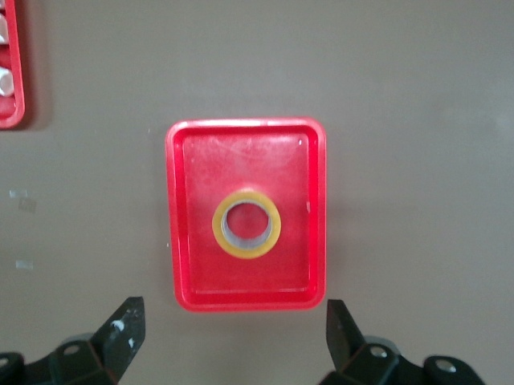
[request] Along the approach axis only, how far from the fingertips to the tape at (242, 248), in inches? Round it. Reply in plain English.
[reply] Moving straight along its axis, the tool tip reaches the level of the tape at (242, 248) after 14 in.
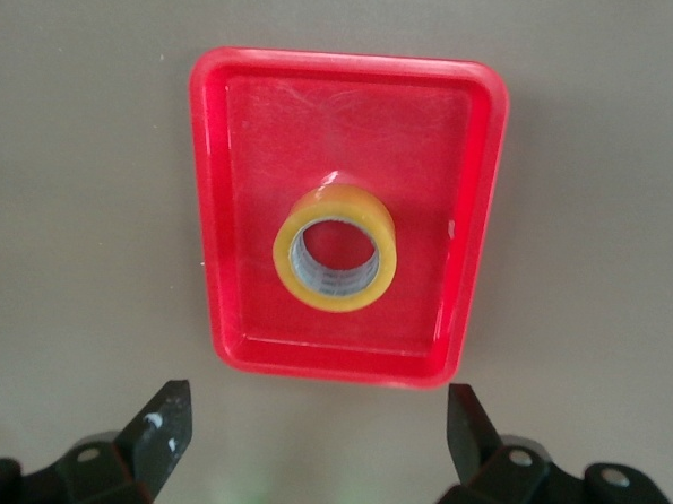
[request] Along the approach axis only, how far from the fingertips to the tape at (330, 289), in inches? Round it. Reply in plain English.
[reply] Moving straight along its axis, the tool tip reaches the level of the tape at (330, 289) after 10 in.
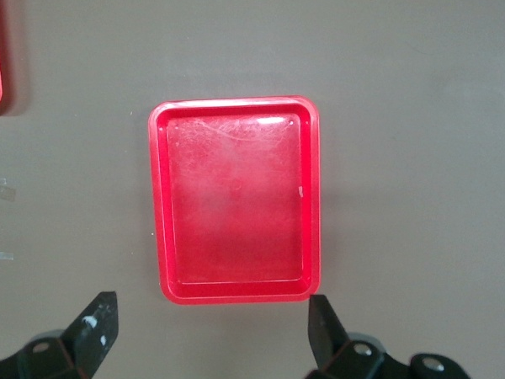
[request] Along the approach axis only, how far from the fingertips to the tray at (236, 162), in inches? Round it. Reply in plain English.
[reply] Moving straight along its axis, the tool tip reaches the level of the tray at (236, 162) after 15 in.
